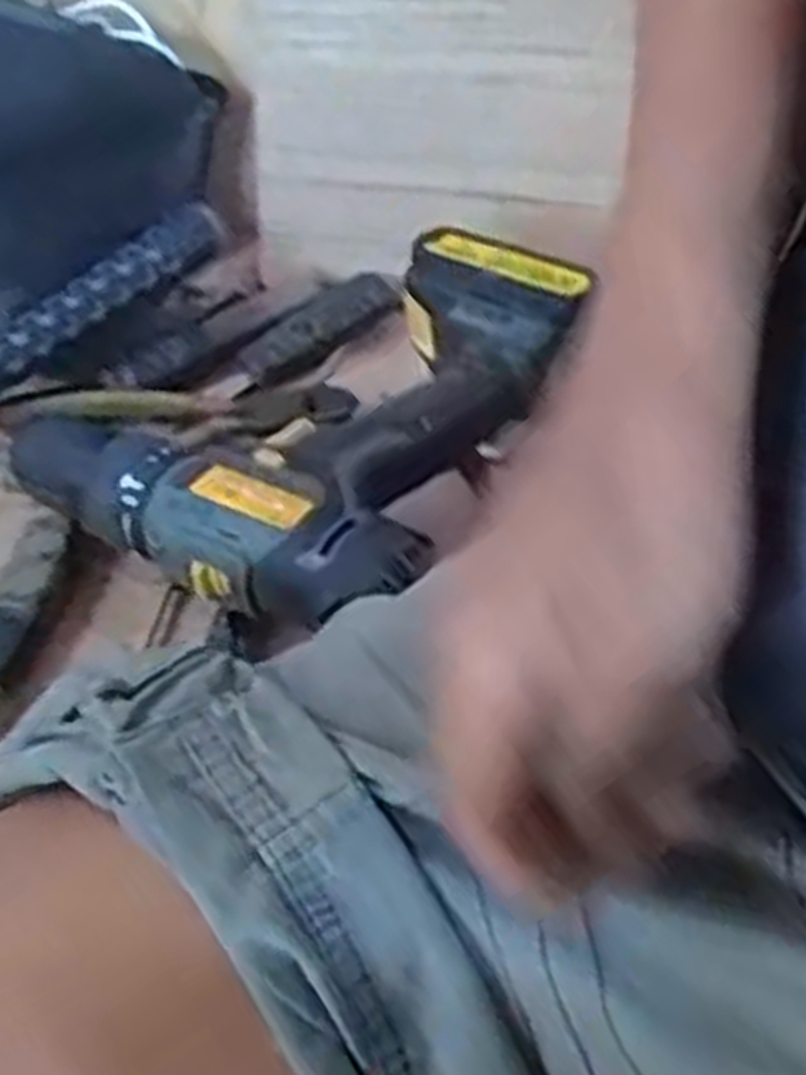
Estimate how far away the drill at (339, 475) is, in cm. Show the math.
Edge pixels: (71, 520), (593, 274)
Physical size ≈ 25.4 cm
Apparent size = √((593 − 71)² + (520 − 274)²) = 577 px
Focal length ≈ 1260 px
Depth = focal length × physical size / apparent size = 1260 × 25.4 / 577 = 55.5 cm
